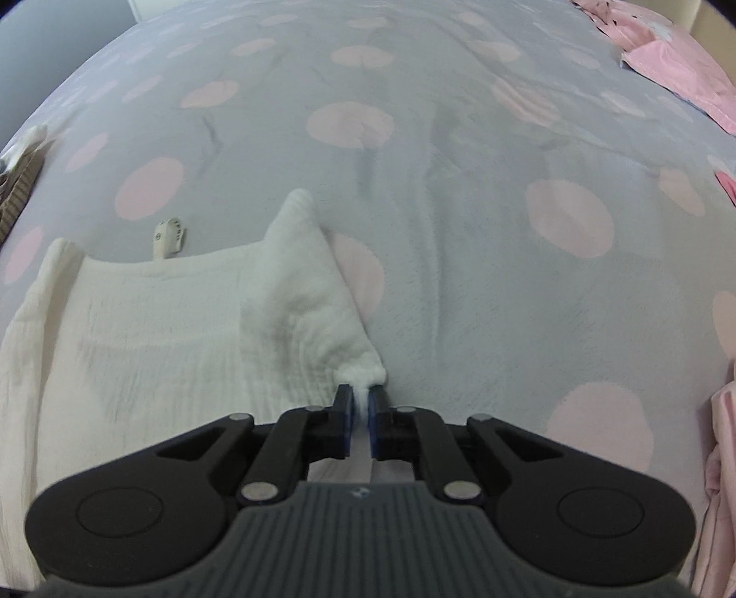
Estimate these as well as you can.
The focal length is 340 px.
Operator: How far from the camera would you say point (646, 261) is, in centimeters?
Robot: 18.1cm
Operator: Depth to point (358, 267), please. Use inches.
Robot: 7.5in
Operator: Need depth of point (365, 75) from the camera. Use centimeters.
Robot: 29.0cm
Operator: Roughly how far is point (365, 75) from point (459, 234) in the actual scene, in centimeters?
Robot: 22.0cm
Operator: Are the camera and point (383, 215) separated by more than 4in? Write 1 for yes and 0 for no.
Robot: 1
